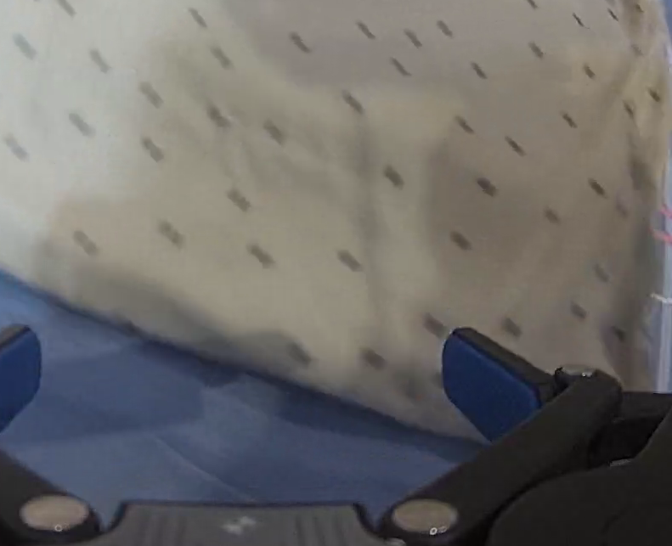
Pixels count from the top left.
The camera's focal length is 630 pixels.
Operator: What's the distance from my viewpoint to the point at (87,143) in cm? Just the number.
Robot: 22.6
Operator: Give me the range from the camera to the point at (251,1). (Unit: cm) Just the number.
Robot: 25.3
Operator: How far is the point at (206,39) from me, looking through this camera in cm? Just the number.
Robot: 24.4
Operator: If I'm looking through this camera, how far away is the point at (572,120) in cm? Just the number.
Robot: 26.4
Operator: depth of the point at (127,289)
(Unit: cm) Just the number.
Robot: 21.3
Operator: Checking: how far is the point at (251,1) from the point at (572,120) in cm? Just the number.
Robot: 15.2
